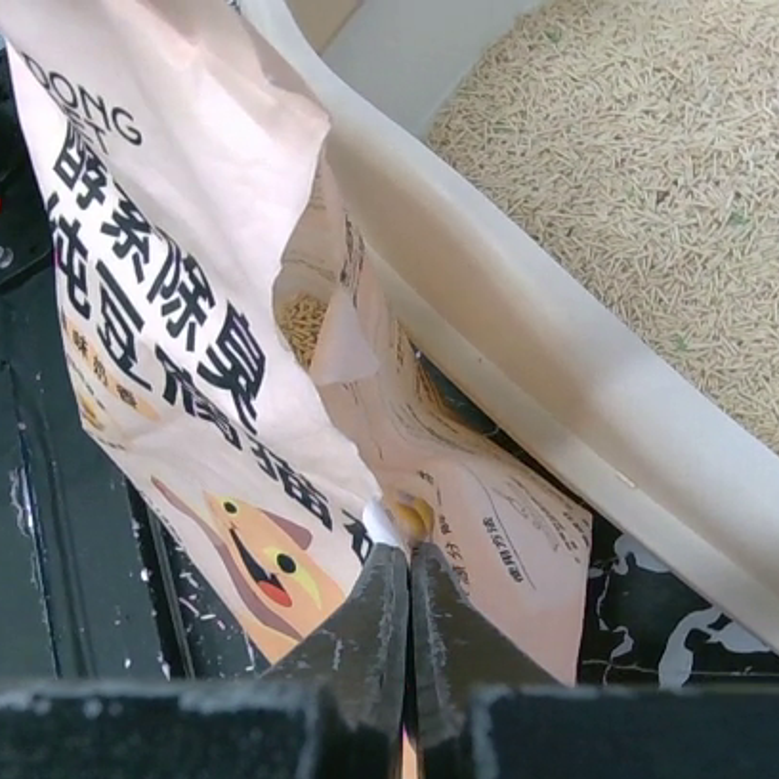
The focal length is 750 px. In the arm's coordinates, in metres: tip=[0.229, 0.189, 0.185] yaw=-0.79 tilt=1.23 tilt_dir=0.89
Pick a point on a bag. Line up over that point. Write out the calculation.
Bag: at (199, 220)
Spot straight below the gripper: (542, 646)
Offset right in the picture ≈ -0.023 m
Offset up in the picture ≈ 0.052 m
Picture right, in the arm's axes = (cos(yaw), sin(yaw)) = (cos(-0.79), sin(-0.79)) = (0.704, -0.710)
Picture up, in the arm's axes = (-sin(yaw), cos(yaw)) = (0.710, 0.704)
Move = offset right · picture right + offset up · picture up = -0.023 · (0.704, -0.710) + 0.052 · (0.710, 0.704) = (0.021, 0.053) m
Goal = tip + move = (0.229, 0.189) + (0.021, 0.053) = (0.250, 0.242) m
Distance to move = √(0.021² + 0.053²) = 0.057 m
Lined up to begin with (within 0.02 m)? 0.057 ≥ 0.02, so no
